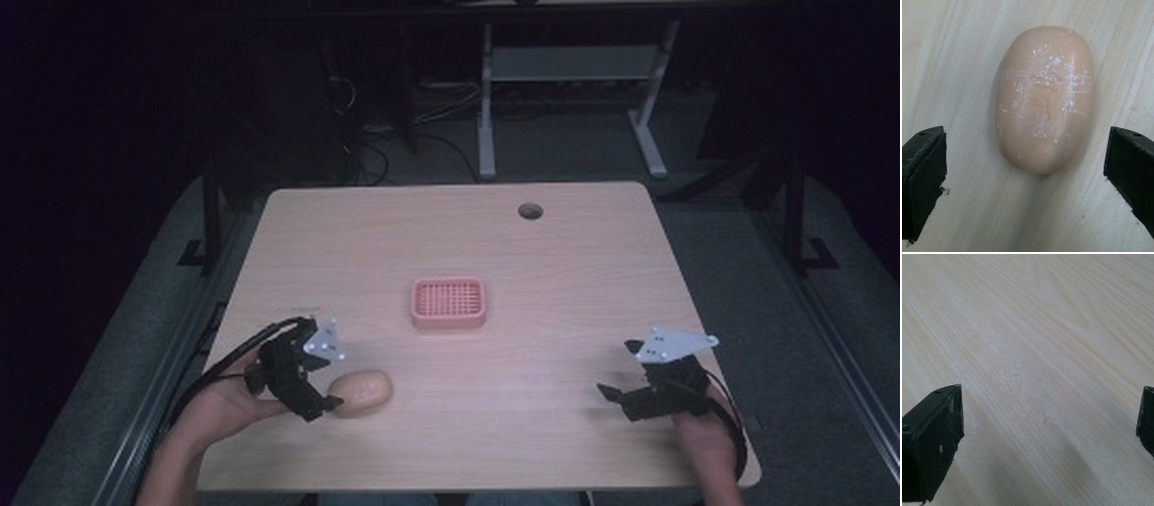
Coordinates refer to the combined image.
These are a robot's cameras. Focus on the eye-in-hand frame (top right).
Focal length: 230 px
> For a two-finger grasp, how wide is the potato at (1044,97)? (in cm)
About 5.8 cm
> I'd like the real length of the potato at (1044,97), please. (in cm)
About 9.0 cm
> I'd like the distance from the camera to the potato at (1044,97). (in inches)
About 5.1 in
